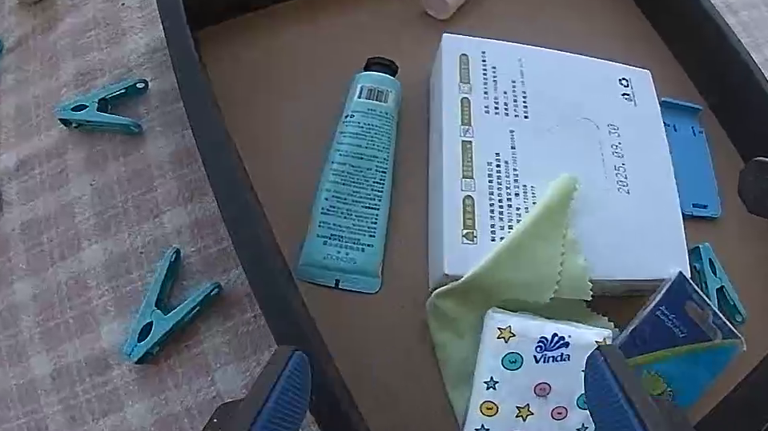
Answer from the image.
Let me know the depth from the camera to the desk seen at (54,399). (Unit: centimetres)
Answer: 16.0 centimetres
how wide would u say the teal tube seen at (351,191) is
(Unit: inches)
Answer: 1.2 inches
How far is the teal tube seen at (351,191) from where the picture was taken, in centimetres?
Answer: 21.0 centimetres
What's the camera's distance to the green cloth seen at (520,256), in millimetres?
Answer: 188 millimetres
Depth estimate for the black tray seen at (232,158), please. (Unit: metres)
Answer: 0.169 metres
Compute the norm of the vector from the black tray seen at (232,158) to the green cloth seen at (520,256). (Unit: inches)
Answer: 4.5 inches
